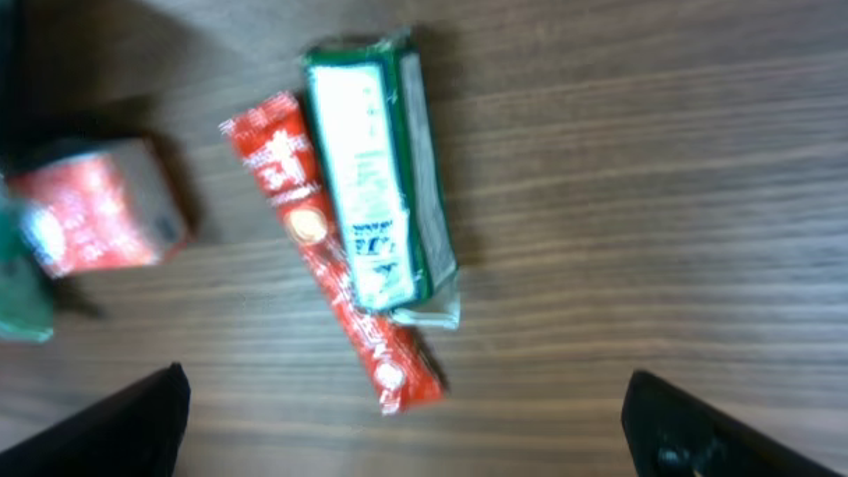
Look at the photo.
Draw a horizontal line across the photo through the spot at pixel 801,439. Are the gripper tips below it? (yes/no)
No
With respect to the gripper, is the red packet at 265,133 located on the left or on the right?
left
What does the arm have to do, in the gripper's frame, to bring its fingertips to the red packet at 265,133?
Left 5.5 centimeters, up 3.1 centimeters and forward 10.1 centimeters
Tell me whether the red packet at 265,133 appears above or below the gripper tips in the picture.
Above
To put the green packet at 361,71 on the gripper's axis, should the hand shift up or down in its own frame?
Up
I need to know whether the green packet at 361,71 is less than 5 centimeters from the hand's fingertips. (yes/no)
No
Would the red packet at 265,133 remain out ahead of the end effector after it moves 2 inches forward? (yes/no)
Yes
